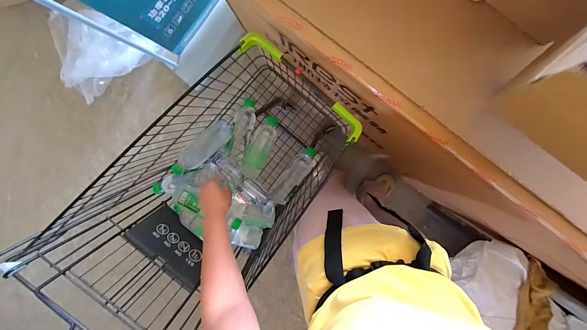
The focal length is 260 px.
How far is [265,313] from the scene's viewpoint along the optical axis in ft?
4.516

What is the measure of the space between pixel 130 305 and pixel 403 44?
2.688 feet

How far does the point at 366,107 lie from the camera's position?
0.558 m

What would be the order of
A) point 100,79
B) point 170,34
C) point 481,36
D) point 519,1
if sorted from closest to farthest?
point 519,1, point 481,36, point 170,34, point 100,79

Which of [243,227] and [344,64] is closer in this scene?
[344,64]

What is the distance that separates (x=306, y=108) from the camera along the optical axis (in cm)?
77.3

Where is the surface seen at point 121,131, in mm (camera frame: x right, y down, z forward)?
(-853, -167, 1287)

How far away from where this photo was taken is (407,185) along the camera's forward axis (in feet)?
4.215

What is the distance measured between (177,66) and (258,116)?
2.038 feet

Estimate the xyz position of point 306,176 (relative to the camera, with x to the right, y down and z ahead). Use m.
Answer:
(0.041, 0.034, 0.799)

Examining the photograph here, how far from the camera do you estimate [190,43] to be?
3.653 feet

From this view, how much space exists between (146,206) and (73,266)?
218 millimetres

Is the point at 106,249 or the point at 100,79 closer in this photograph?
the point at 106,249

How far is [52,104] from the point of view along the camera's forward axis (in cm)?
127.0

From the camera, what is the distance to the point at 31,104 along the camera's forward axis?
1.277m

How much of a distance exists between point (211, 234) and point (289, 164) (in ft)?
1.319

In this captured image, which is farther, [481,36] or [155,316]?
[155,316]

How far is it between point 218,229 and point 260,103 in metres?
0.429

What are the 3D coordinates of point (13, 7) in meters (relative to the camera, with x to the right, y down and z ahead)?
(-1.240, -0.698, 1.147)

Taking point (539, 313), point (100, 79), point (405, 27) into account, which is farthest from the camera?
point (100, 79)

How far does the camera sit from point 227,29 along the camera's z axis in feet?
3.837

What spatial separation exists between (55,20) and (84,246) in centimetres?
119.2

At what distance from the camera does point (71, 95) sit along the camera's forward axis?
125.8 cm
